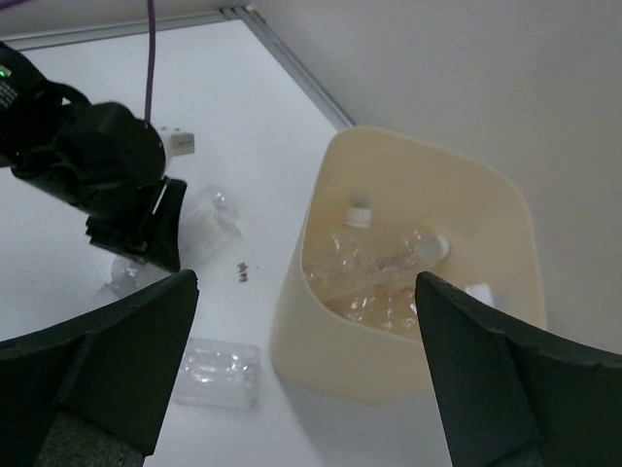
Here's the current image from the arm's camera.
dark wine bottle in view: No.
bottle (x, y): (x=214, y=372)
